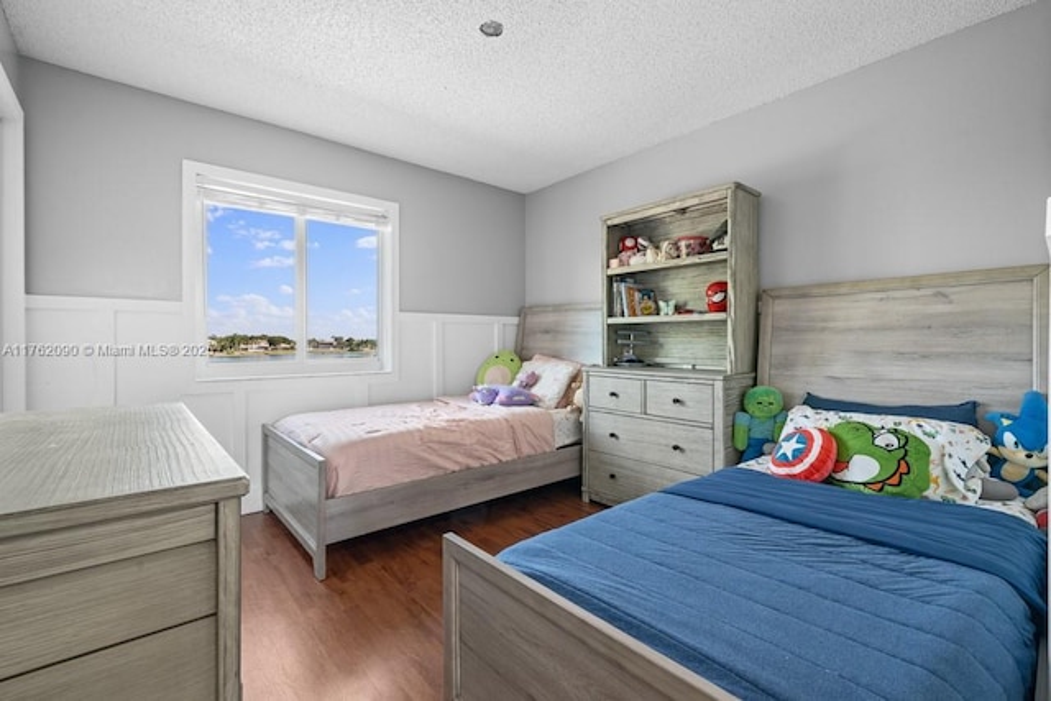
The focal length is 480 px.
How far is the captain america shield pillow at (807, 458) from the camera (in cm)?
192.3
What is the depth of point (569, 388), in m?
3.60
